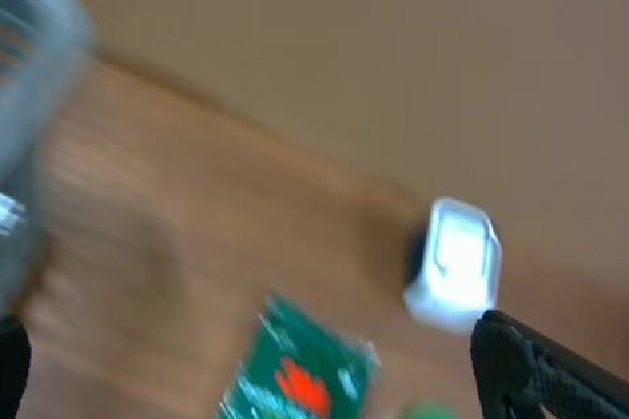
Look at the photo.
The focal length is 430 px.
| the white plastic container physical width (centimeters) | 10.1 |
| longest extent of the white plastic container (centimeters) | 15.7 |
